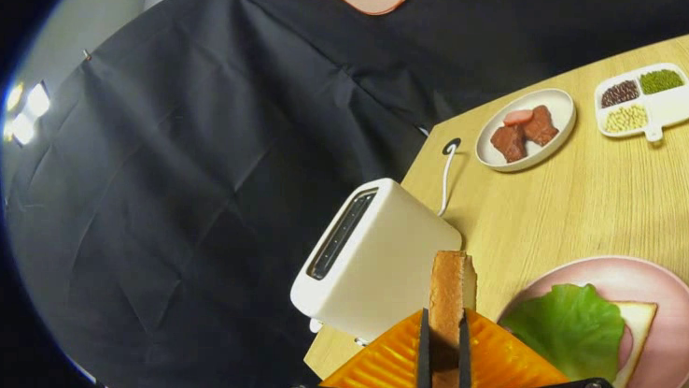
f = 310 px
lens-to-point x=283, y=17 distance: 971 millimeters
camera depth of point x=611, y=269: 185 millimeters
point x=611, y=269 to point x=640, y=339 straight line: 85 millimeters
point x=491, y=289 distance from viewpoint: 323 millimeters
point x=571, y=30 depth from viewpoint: 447 millimeters
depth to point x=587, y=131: 339 millimeters
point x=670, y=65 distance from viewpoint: 216 millimeters
